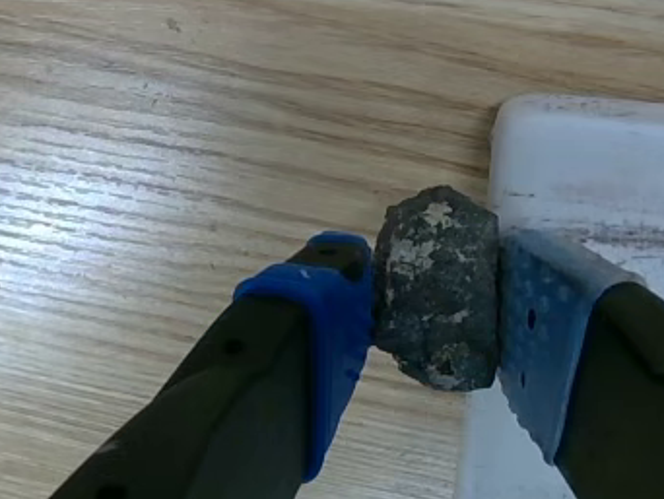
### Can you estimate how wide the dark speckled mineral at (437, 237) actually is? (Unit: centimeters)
Probably around 2.1 cm.

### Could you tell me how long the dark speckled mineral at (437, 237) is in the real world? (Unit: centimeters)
It measures roughly 3.5 cm.

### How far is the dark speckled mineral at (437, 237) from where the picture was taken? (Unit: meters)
0.129 m, roughly.

